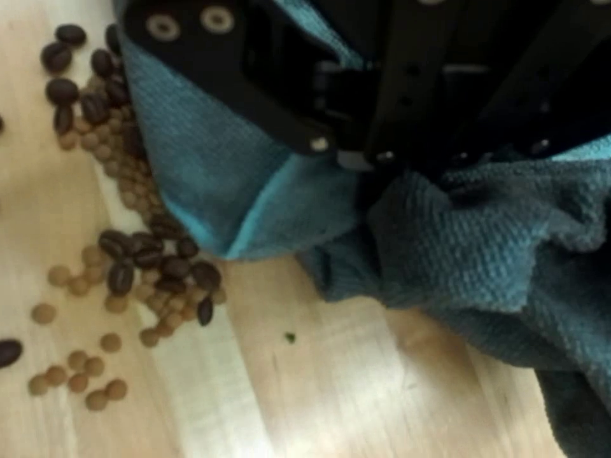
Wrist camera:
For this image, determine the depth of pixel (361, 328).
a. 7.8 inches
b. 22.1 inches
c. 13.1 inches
a

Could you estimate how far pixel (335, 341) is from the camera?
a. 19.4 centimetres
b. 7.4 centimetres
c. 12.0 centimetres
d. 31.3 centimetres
a

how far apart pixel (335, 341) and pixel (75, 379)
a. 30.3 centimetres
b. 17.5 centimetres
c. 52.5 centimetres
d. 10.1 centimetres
d

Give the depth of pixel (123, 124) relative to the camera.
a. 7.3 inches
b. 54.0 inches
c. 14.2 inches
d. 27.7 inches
a

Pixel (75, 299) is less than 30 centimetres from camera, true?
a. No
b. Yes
b

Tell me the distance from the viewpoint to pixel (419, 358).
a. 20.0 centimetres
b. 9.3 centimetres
a

